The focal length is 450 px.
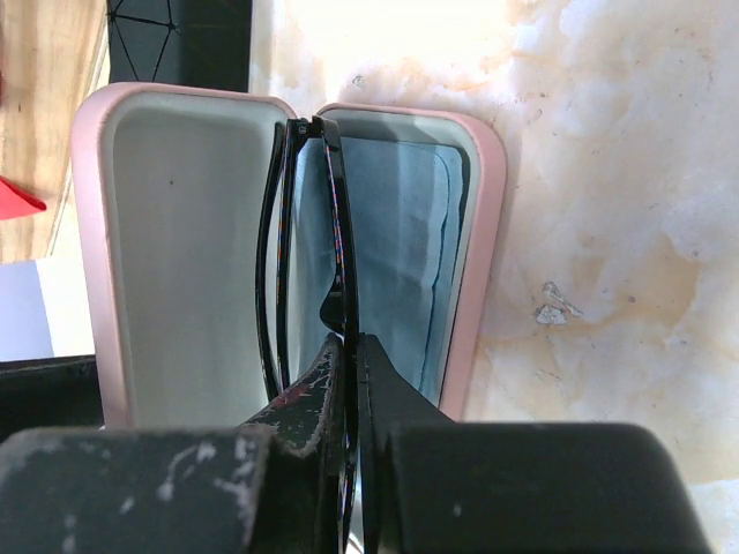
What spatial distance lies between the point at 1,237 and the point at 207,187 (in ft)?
1.393

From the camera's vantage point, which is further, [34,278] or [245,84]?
[34,278]

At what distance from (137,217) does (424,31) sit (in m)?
0.094

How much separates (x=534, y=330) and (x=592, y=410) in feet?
0.081

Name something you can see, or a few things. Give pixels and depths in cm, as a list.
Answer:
- open case (475, 231): 12.0 cm
- light blue cloth (398, 254): 14.3 cm

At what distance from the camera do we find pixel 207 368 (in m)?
0.154

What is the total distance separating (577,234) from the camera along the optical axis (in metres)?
0.111

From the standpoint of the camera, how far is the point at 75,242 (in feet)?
1.399

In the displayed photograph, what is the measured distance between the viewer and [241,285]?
0.160 m

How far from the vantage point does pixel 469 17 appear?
0.119 m

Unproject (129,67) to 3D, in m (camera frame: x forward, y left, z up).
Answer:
(0.179, 0.096, 0.085)

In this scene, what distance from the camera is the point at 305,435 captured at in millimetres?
71

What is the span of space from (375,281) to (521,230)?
5.3 cm

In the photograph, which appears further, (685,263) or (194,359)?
(194,359)

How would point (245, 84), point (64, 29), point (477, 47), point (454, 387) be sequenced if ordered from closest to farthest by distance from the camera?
point (477, 47), point (454, 387), point (245, 84), point (64, 29)

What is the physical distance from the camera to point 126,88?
103 mm

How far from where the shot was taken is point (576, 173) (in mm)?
108

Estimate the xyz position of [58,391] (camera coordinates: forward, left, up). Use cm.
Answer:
(13.2, 9.2, -3.3)
